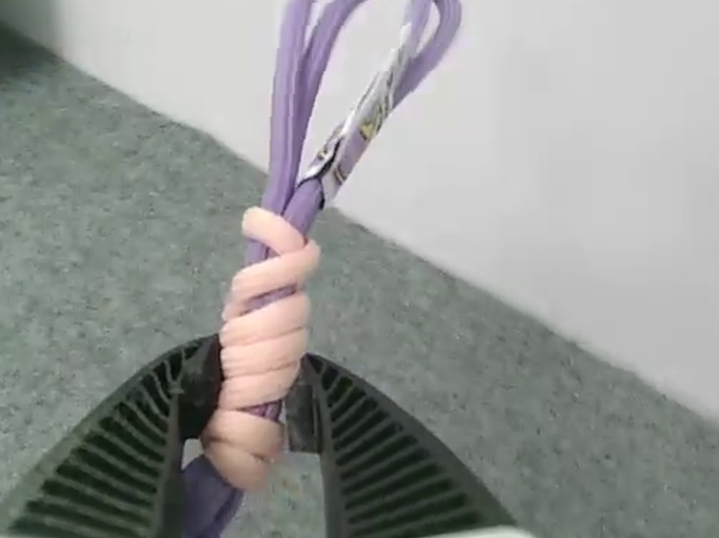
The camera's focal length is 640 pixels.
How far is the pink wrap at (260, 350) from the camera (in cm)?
11.7
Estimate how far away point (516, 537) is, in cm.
7.5
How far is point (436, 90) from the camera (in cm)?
32.9
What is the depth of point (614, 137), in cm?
30.1
